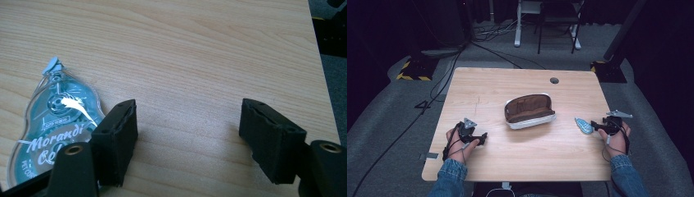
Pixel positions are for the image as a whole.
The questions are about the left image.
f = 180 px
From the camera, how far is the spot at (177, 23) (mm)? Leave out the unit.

161

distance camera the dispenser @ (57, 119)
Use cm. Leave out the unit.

9.6

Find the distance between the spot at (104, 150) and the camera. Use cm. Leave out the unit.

6.5

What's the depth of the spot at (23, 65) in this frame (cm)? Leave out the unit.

13.6

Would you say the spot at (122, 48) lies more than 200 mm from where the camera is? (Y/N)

N

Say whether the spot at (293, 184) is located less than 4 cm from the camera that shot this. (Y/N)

N

